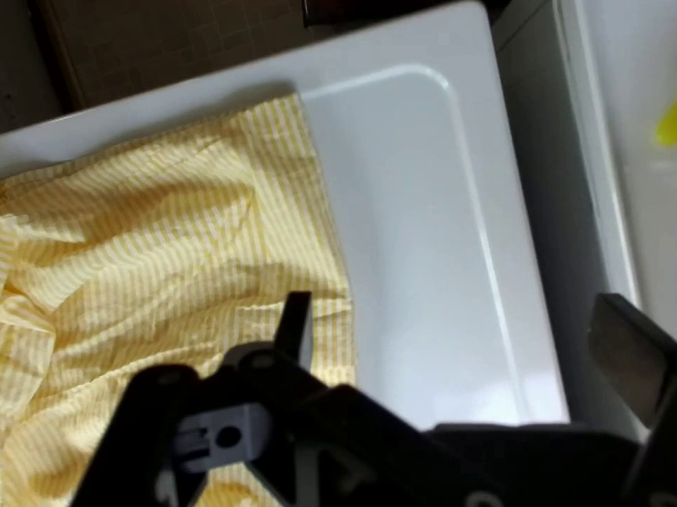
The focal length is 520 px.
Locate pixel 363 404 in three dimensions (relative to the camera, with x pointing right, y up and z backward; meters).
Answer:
(0.005, -0.027, -0.092)

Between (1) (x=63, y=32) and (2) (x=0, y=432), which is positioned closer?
(2) (x=0, y=432)

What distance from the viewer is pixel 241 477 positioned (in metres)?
0.500

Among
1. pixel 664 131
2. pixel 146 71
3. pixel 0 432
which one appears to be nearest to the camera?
pixel 664 131

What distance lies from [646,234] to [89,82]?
4.773 feet

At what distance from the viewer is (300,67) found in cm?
42.2

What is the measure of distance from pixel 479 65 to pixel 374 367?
0.881 feet

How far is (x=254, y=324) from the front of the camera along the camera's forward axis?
43.8cm

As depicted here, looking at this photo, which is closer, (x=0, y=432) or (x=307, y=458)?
(x=307, y=458)

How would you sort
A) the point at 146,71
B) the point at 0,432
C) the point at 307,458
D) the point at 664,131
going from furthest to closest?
the point at 146,71 > the point at 0,432 > the point at 664,131 > the point at 307,458

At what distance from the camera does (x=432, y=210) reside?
0.430m

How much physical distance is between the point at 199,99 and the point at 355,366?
26.2cm

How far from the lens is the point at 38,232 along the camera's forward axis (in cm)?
42.0

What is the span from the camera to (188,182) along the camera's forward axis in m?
0.438

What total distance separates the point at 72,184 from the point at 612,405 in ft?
1.773

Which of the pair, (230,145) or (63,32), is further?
(63,32)

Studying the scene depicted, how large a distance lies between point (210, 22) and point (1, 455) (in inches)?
46.89

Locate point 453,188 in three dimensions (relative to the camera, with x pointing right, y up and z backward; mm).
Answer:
(95, 54, -425)

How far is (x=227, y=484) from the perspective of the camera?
0.499 metres

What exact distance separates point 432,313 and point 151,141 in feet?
0.911

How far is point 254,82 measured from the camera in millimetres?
428

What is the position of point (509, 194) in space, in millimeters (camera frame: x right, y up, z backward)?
(140, 48, -421)

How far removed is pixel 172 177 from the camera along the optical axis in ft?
1.442
